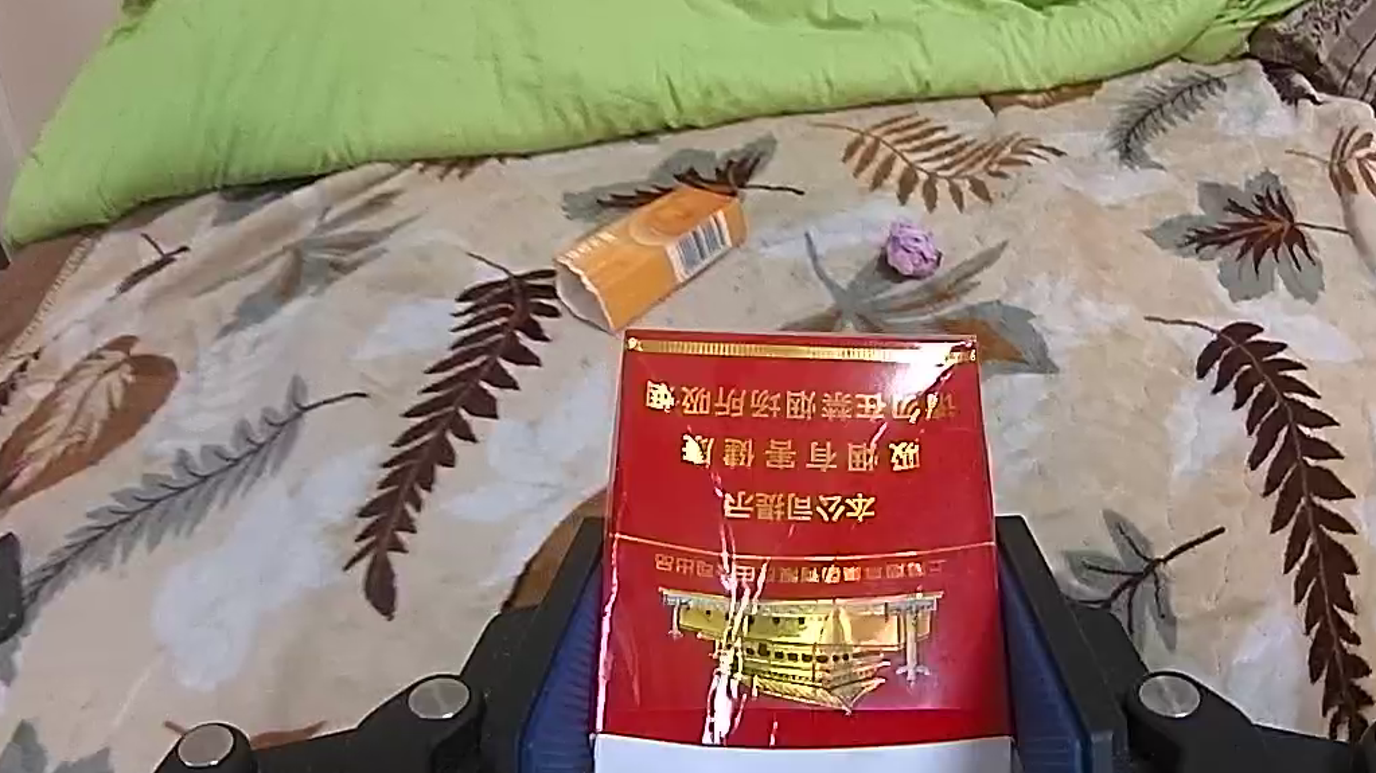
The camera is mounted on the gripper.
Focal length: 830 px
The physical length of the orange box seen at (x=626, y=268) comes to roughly 10.9 cm.
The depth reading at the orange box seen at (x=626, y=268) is 41.3 cm.
